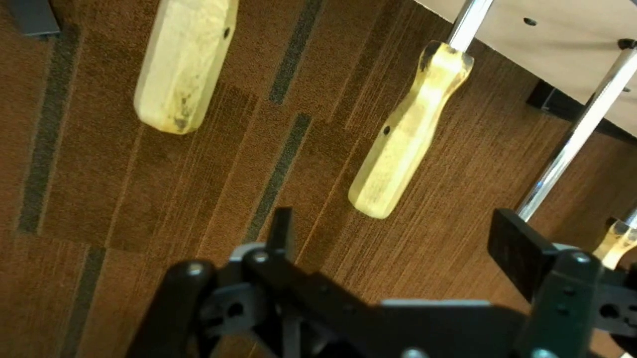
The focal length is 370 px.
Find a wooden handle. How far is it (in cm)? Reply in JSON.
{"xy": [403, 139], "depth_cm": 24.4}
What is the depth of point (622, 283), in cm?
11.1
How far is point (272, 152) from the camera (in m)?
1.072
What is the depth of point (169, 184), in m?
1.020
